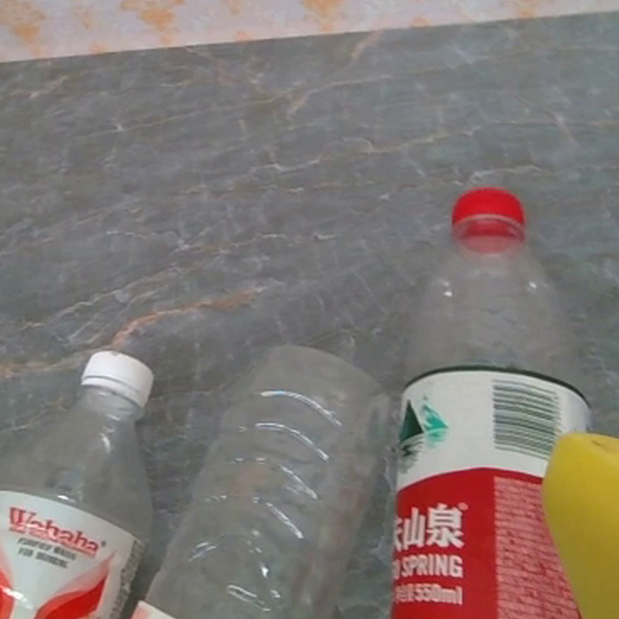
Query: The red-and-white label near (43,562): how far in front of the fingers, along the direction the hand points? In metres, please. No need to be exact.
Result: 0.09 m.
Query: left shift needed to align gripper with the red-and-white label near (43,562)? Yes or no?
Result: Yes.
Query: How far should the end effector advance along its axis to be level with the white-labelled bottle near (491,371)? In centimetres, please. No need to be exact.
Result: Estimated 12 cm.
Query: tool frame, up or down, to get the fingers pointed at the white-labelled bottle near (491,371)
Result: It's down in the gripper's frame.
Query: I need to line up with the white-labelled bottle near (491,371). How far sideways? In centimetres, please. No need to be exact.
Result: I'd say 10 cm to the right.
